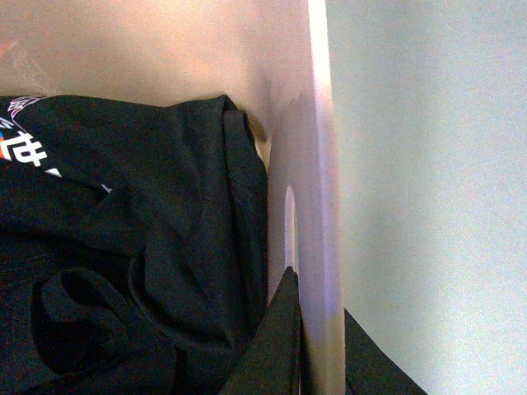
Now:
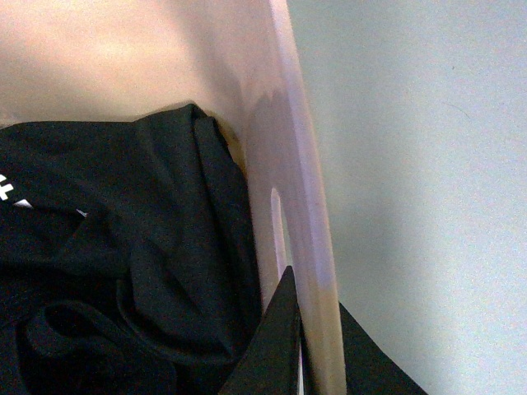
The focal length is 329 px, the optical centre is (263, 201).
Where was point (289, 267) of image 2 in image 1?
on the gripper
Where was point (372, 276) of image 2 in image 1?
hidden
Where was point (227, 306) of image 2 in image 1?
moved
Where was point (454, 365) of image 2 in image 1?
out of view
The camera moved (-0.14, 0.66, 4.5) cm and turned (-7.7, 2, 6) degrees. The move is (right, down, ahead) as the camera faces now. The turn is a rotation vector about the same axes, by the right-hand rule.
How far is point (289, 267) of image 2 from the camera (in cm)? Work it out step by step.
Match in image 1: it moves with the camera, so can't triangulate
Depth ≈ 9.5 cm
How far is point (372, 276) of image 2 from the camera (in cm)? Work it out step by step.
Match in image 1: hidden, so can't triangulate
Depth ≈ 24.6 cm
